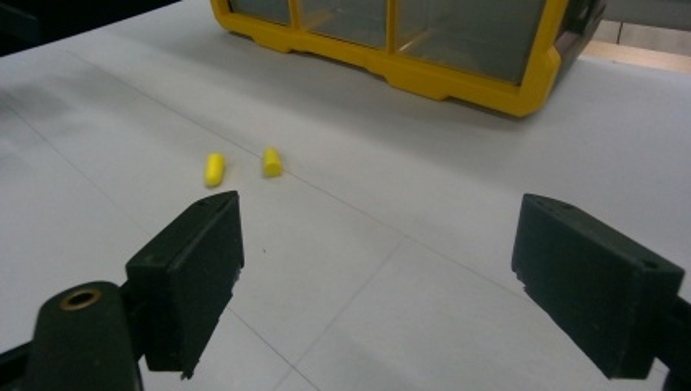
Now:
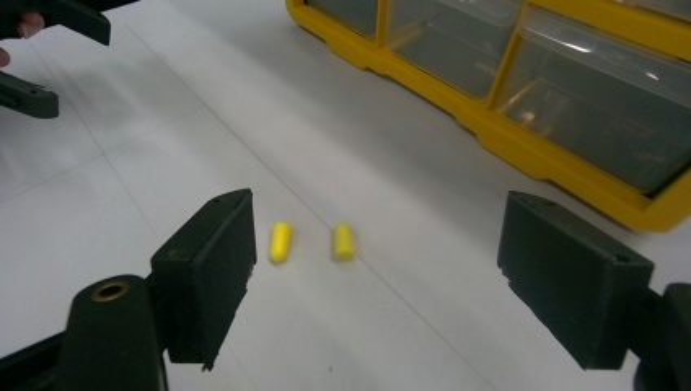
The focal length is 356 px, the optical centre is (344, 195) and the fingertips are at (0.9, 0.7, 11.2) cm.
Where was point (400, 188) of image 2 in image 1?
[323, 123]
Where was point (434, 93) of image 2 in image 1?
[346, 54]
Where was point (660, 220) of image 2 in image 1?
[532, 98]
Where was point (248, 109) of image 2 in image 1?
[183, 92]
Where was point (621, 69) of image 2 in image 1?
out of view
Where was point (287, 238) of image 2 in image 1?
[221, 167]
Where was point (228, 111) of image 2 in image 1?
[165, 95]
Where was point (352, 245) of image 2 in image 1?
[279, 161]
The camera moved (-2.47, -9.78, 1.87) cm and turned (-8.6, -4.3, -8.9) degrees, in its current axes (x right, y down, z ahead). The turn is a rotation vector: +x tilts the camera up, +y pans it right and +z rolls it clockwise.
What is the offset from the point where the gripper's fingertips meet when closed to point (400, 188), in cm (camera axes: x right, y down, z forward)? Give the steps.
In image 1: (323, 123)
Lens distortion: small
Without the rotation = (323, 123) rotated by (8.6, 4.3, 8.9) degrees = (366, 65)
Shift in y = 65 - 188 = -123 px
Pixels from centre = 65 - 195 = -130 px
Depth = (focal length * move down - pixels from centre * move ahead) / shift = (356 * (-9.78) - (-130) * 1.87) / (-123) = (-3481.68 - (-243.1)) / (-123) = -3238.58 / (-123) = 26.3 cm
Right of the camera = (x - centre x) * depth / focal length = (400 - 344) * 26.3 / 356 = 4.1 cm
Down from the camera = (y - centre y) * depth / focal length = (188 - 195) * 26.3 / 356 = -0.5 cm
Offset = (right, down, depth) - fingertips = (4.1, -0.5, 26.3) - (0.9, 0.7, 11.2) = (3.2, -1.2, 15.1) cm
Between the fingers? no
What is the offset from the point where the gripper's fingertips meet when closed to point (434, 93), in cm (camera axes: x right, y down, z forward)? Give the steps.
In image 1: (346, 54)
Lens distortion: small
Without the rotation = (346, 54) rotated by (8.6, 4.3, 8.9) degrees = (402, -9)
Shift in y = -9 - 93 = -102 px
Pixels from centre = -9 - 195 = -204 px
Depth = (focal length * move down - pixels from centre * move ahead) / shift = (356 * (-9.78) - (-204) * 1.87) / (-102) = (-3481.68 - (-381.48)) / (-102) = -3100.2 / (-102) = 30.4 cm
Right of the camera = (x - centre x) * depth / focal length = (434 - 344) * 30.4 / 356 = 7.7 cm
Down from the camera = (y - centre y) * depth / focal length = (93 - 195) * 30.4 / 356 = -8.7 cm
Offset = (right, down, depth) - fingertips = (7.7, -8.7, 30.4) - (0.9, 0.7, 11.2) = (6.8, -9.4, 19.2) cm
Between the fingers? no
